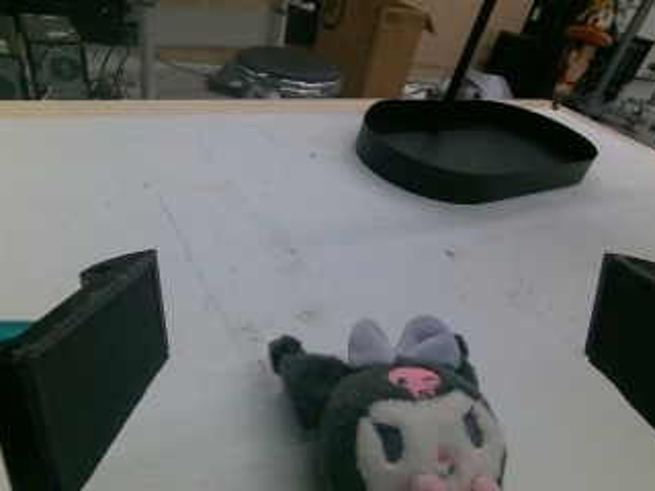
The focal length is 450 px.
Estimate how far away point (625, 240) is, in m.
0.393
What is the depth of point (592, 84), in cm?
317.9
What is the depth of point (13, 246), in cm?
23.8
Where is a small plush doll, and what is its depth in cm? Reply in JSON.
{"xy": [394, 406], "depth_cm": 14.8}
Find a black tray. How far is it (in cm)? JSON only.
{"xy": [459, 150], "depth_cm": 48.2}
